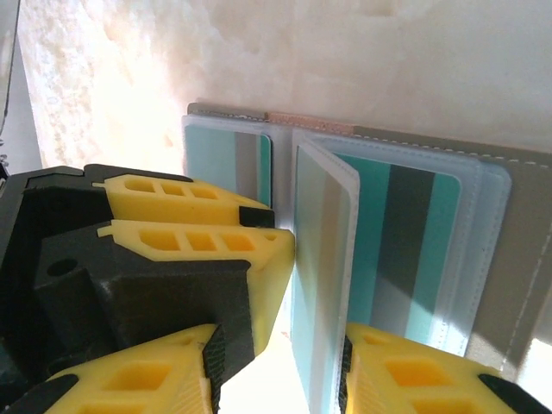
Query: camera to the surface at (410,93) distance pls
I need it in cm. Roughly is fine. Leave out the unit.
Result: 10
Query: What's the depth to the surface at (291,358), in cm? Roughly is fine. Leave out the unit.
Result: 17
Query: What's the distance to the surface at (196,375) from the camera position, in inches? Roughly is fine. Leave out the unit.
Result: 3
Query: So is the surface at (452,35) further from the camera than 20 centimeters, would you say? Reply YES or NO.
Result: NO
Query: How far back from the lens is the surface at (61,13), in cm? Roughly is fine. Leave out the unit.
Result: 28
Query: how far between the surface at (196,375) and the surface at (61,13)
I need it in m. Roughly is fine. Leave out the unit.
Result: 0.33
